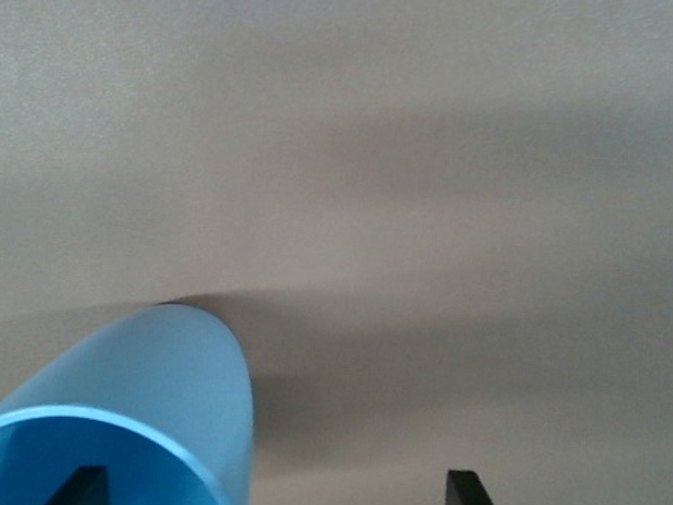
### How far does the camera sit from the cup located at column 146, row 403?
5.3 inches.

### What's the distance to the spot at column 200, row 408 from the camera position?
5.8 inches.

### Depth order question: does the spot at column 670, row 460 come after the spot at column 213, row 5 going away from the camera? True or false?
True.

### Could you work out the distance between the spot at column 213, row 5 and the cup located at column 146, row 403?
5.5 inches.

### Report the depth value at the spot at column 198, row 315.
8.8 inches.

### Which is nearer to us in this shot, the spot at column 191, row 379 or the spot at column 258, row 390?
The spot at column 191, row 379.

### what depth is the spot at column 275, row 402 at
9.5 inches.

